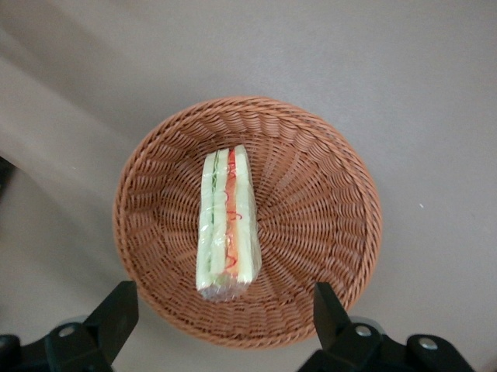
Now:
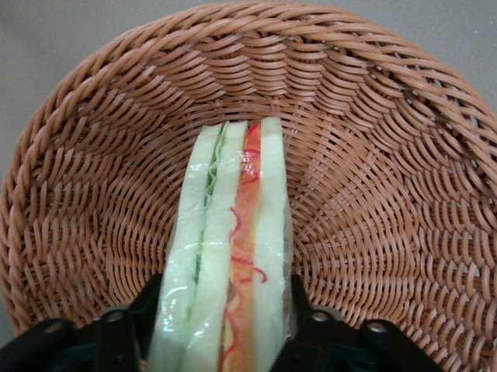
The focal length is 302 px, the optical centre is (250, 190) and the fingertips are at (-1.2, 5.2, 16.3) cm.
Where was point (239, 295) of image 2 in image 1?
[231, 225]
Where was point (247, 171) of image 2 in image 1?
[230, 173]
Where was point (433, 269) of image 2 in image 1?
[341, 210]
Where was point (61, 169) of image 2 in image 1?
[139, 187]
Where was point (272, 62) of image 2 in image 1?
[235, 120]
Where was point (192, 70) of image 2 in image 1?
[197, 129]
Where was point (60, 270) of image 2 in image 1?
[143, 241]
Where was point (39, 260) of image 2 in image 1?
[133, 236]
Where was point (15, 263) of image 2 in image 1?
[124, 237]
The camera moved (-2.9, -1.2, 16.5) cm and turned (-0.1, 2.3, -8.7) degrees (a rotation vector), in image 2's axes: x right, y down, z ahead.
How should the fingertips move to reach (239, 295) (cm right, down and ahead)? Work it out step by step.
Same point in image 1: (231, 225)
Lens distortion: small
Without the rotation = (231, 225) rotated by (0.1, -2.3, 8.7) degrees = (214, 220)
Parallax in y = 220 - 295 = -75 px
Pixels from centre = 220 - 190 = 30 px
Depth = (focal length × move down - pixels from centre × move ahead) / parallax = (302 × (-1.2) - 30 × 16.5) / (-75) = (-362.4 - 495) / (-75) = -857.4 / (-75) = 11.4 cm
Right of the camera = (x - centre x) × depth / focal length = (239 - 250) × 11.4 / 302 = -0.4 cm
Down from the camera = (y - centre y) × depth / focal length = (295 - 190) × 11.4 / 302 = 4.0 cm
Offset = (right, down, depth) - fingertips = (-0.4, 4.0, 11.4) - (-1.2, 5.2, 16.3) = (0.8, -1.2, -4.9) cm
Would the fingertips close on that exact spot? no
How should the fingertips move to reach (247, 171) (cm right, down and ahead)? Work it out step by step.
Same point in image 1: (230, 173)
Lens distortion: small
Without the rotation = (230, 173) rotated by (0.1, -2.3, 8.7) degrees = (221, 169)
Parallax in x = 221 - 247 = -26 px
Pixels from centre = 221 - 250 = -29 px
Depth = (focal length × move right - pixels from centre × move ahead) / parallax = (302 × (-2.9) - (-29) × 16.5) / (-26) = (-875.8 - (-478.5)) / (-26) = -397.3 / (-26) = 15.3 cm
Right of the camera = (x - centre x) × depth / focal length = (247 - 250) × 15.3 / 302 = -0.2 cm
Down from the camera = (y - centre y) × depth / focal length = (171 - 190) × 15.3 / 302 = -1.0 cm
Offset = (right, down, depth) - fingertips = (-0.2, -1.0, 15.3) - (-1.2, 5.2, 16.3) = (1.0, -6.2, -1.0) cm
Would the fingertips close on that exact spot? no
